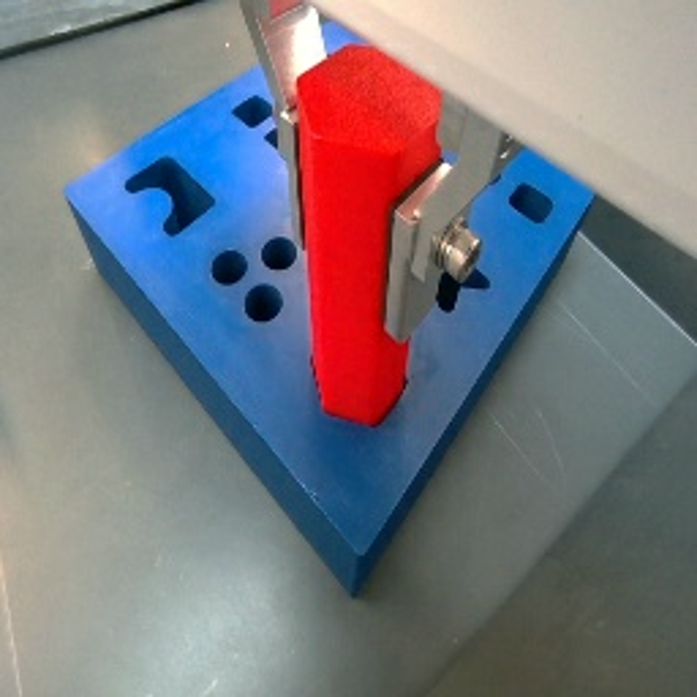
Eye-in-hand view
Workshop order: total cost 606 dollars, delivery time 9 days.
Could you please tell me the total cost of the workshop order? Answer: 606 dollars
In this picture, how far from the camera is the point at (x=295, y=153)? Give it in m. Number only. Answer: 0.137
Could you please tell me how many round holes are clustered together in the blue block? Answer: There are three round holes clustered together.
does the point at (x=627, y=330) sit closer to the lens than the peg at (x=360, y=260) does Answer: no
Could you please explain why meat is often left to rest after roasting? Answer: Resting lets the juices settle back through the meat so that it stays moist when sliced.
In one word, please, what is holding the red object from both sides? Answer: Gripper
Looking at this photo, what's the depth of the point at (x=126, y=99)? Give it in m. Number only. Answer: 0.374
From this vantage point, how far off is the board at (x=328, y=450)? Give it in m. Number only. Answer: 0.174
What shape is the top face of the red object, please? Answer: The top face of the red object is a hexagon.
